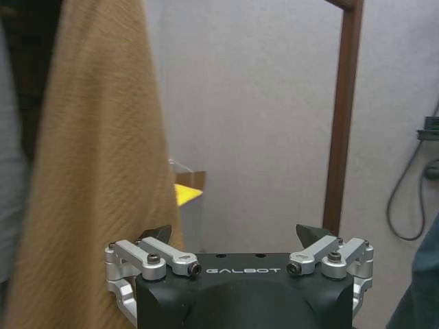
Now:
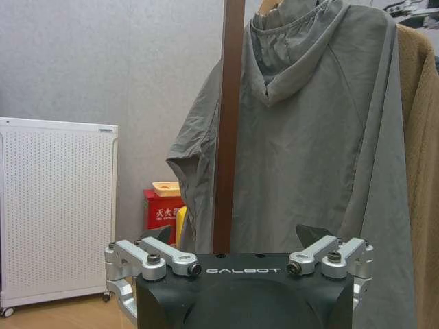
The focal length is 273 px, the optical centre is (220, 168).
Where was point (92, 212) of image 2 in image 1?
out of view
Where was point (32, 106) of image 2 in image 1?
out of view
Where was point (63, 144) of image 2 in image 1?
out of view
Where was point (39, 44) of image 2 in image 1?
out of view
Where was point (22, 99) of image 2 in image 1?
out of view
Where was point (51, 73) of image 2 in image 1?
out of view
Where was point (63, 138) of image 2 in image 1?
out of view
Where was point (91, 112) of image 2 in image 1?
out of view
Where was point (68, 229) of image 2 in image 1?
out of view
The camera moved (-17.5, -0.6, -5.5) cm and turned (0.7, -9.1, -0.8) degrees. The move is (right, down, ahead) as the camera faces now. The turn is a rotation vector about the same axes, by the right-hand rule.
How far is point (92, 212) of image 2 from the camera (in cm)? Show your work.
In image 1: out of view, so can't triangulate
Depth ≈ 134.6 cm
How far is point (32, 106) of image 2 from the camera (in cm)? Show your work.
In image 1: out of view, so can't triangulate
Depth ≈ 151.0 cm
